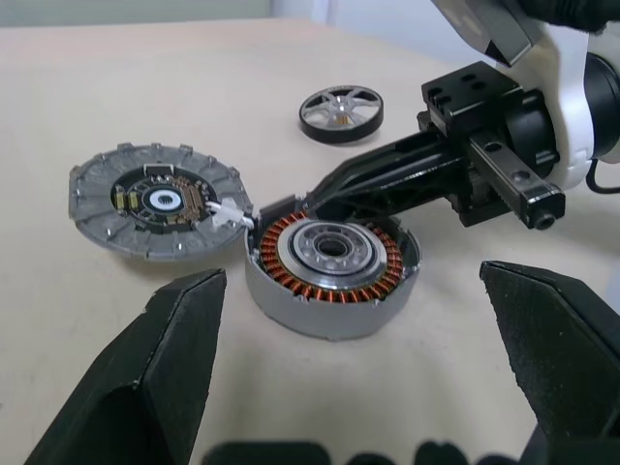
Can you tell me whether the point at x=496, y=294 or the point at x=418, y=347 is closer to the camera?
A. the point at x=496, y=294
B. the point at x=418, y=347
A
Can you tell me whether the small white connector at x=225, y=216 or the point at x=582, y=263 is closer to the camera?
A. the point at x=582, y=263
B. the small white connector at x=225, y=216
B
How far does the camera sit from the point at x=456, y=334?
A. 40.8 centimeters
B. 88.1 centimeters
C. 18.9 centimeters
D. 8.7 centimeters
C
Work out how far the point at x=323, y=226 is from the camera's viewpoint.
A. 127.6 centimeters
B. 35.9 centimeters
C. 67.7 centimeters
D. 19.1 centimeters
D
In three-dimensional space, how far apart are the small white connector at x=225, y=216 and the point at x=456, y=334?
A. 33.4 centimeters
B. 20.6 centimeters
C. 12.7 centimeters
C
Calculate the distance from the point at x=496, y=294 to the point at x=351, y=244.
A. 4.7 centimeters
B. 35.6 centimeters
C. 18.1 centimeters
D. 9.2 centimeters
D
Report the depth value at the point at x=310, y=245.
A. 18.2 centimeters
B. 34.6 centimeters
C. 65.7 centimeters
A
